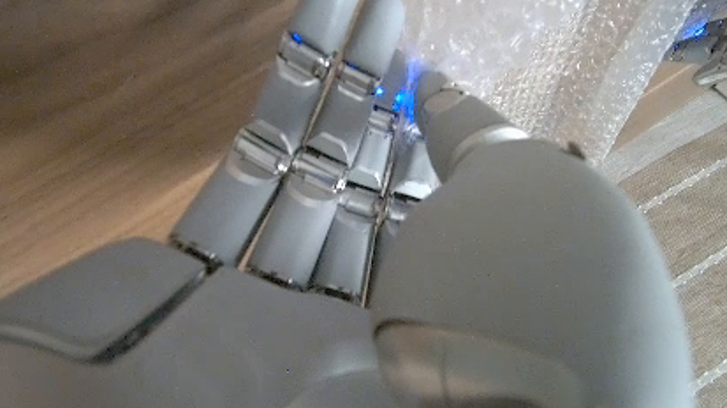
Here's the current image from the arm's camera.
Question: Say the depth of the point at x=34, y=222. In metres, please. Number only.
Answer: 0.175

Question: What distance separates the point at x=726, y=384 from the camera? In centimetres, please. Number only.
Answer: 49.8

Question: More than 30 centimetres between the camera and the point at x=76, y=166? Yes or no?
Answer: No.

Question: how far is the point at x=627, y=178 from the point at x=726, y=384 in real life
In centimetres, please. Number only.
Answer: 29.5

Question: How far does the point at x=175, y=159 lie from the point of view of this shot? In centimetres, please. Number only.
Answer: 18.6

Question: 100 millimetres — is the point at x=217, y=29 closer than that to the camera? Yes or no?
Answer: No.

